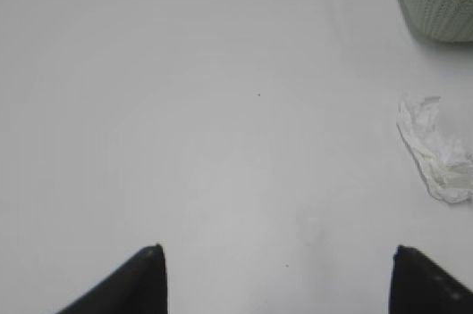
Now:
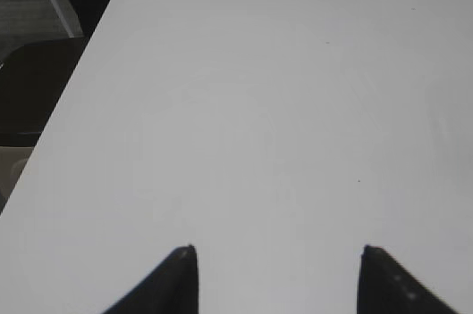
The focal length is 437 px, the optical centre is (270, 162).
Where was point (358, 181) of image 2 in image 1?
[258, 95]
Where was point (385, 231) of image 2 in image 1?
[291, 147]
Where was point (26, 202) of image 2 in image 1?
out of view
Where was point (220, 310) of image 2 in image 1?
hidden
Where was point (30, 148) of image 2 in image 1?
out of view
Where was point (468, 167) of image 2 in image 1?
[368, 56]
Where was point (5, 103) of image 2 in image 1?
out of view
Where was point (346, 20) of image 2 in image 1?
out of view
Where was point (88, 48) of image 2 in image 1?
out of view
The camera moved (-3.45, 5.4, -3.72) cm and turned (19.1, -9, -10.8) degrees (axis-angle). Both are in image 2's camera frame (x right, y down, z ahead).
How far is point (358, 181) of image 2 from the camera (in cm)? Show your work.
Match in image 1: (258, 95)
Lens distortion: small
Corrected for the turn = (258, 95) rotated by (-19.1, 9, 10.8) degrees = (326, 247)
Parallax in y = 247 - 181 = 66 px
Pixels from centre = 247 - 162 = 85 px
Depth = (focal length · move down - pixels from centre · move ahead) / parallax = (437 · 5.4 - 85 · (-3.72)) / 66 = (2359.8 - (-316.2)) / 66 = 2676 / 66 = 40.5 cm
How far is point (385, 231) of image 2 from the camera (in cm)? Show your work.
Match in image 1: (291, 147)
Lens distortion: small
Corrected for the turn = (291, 147) rotated by (-19.1, 9, 10.8) degrees = (352, 309)
Parallax in y = 309 - 231 = 78 px
Pixels from centre = 309 - 162 = 147 px
Depth = (focal length · move down - pixels from centre · move ahead) / parallax = (437 · 5.4 - 147 · (-3.72)) / 78 = (2359.8 - (-546.84)) / 78 = 2906.64 / 78 = 37.3 cm
